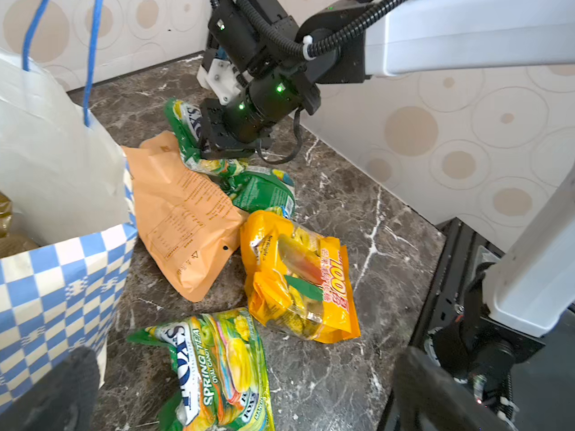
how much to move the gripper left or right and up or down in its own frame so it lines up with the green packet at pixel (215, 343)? left 0.031 m and down 0.198 m
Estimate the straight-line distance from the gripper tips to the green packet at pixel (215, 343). ~0.260 m
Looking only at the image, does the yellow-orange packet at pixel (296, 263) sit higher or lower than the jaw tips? higher
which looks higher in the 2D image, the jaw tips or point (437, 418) the jaw tips
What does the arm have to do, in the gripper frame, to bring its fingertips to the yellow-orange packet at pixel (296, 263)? right 0.072 m, down 0.175 m and forward 0.263 m
